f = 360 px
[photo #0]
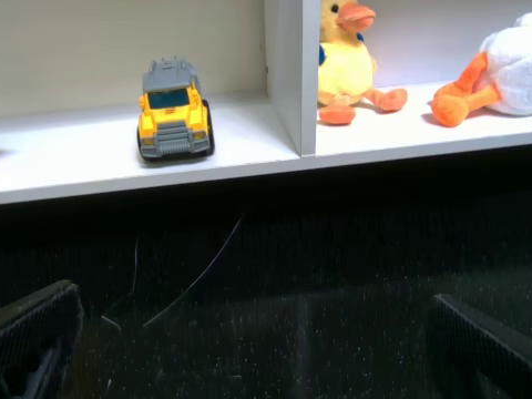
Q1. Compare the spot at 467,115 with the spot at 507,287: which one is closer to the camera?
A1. the spot at 507,287

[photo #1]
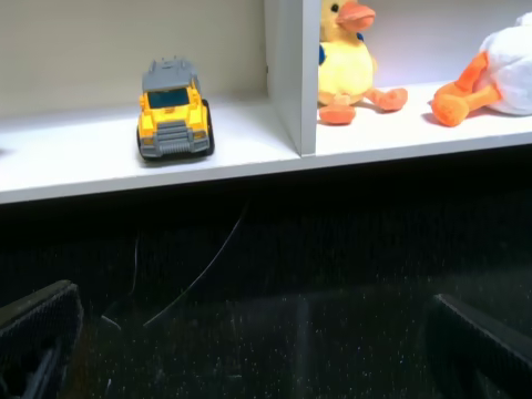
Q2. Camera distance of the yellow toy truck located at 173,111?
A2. around 27.9 centimeters

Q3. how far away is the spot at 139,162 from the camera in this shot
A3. around 30.5 centimeters

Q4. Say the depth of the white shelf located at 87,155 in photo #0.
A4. around 32.2 centimeters

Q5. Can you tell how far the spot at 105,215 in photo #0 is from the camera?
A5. around 40.3 centimeters

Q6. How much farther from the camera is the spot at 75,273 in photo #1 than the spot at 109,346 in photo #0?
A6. 6.5 centimeters

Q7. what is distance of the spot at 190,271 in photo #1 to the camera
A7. around 32.3 centimeters

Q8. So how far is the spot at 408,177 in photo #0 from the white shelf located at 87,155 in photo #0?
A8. around 35.7 centimeters

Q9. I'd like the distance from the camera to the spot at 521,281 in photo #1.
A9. around 30.2 centimeters

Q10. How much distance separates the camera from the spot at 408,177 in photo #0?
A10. around 44.3 centimeters

